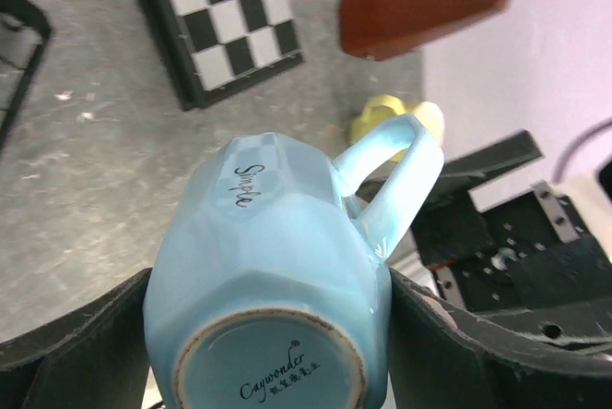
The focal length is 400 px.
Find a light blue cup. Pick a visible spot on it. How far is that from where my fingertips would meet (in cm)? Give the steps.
Where the fingertips would meet: at (268, 273), depth ≈ 14.9 cm
Light blue cup: at (265, 308), depth ≈ 8.6 cm
Forward = object depth - fingertip depth = 8.6 - 14.9 = -6.3 cm
Right of the fingertips ≈ 0.0 cm
Down from the fingertips ≈ 0.0 cm
Total distance = √(forward² + right² + down²) = √((-6.3)² + 0.0² + 0.0²) = 6.3 cm
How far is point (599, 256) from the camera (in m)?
0.226
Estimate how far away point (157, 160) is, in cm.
42.0
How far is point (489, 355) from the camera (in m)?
0.068
